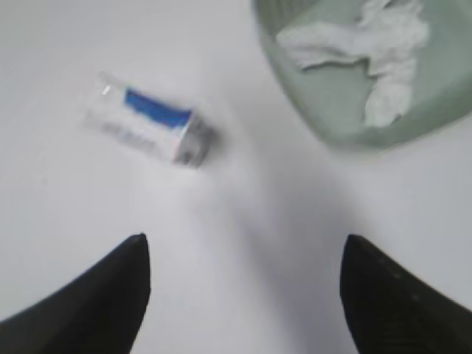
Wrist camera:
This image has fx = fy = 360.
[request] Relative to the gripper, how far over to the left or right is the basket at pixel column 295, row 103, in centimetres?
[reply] right 5.2 centimetres
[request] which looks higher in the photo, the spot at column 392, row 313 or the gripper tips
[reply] the gripper tips
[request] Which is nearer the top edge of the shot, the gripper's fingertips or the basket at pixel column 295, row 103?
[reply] the basket at pixel column 295, row 103
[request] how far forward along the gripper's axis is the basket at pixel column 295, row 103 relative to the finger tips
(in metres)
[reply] 0.237 metres
